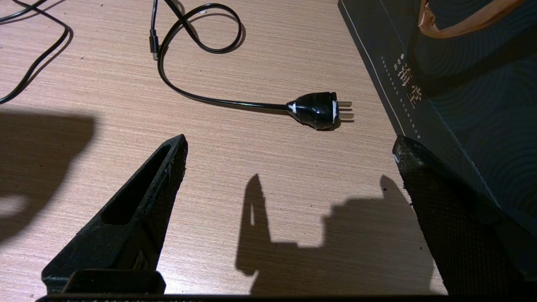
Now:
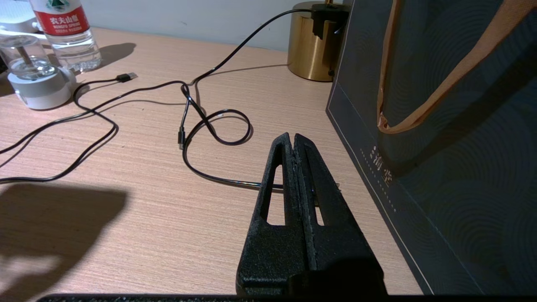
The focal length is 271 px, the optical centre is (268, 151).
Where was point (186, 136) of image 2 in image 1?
[160, 42]
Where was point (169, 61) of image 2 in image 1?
out of view
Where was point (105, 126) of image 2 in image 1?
[54, 29]
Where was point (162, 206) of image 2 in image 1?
[138, 133]
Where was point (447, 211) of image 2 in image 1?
[495, 146]
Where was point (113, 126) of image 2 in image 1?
[65, 29]
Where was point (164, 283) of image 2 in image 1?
hidden
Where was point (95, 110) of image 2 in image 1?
[37, 7]
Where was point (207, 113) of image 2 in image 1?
[185, 9]
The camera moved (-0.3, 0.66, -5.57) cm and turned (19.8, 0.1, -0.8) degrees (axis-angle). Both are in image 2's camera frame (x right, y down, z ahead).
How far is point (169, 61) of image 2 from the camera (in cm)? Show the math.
In image 1: out of view, so can't triangulate
Depth by eye ~ 52.2 cm
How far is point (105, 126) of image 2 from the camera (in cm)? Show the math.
In image 1: (54, 29)
Lens distortion: small
Corrected for the turn = (54, 29) rotated by (-19.8, -0.1, 0.8) degrees = (73, 127)
Parallax in x = 73 - 105 = -32 px
Pixels from centre = 73 - 268 = -195 px
Depth = (focal length * move right - pixels from centre * move ahead) / parallax = (271 * (-0.3) - (-195) * (-5.57)) / (-32) = (-81.3 - 1086.15) / (-32) = -1167.45 / (-32) = 36.5 cm
